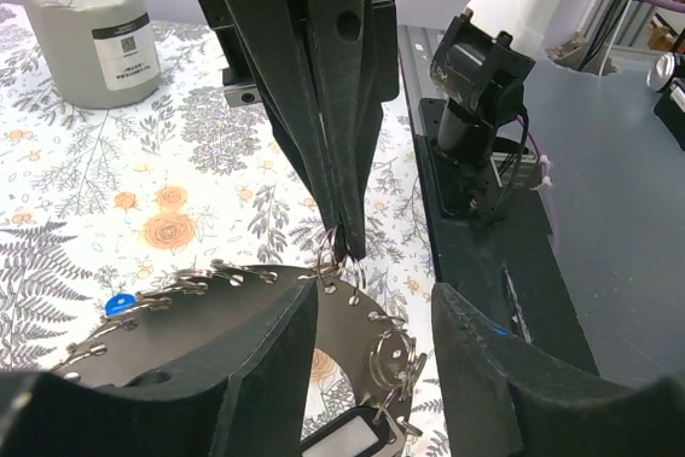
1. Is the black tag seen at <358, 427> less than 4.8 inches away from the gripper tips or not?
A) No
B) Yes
B
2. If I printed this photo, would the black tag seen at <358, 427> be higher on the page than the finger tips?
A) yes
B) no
B
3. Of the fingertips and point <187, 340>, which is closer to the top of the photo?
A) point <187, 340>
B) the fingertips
B
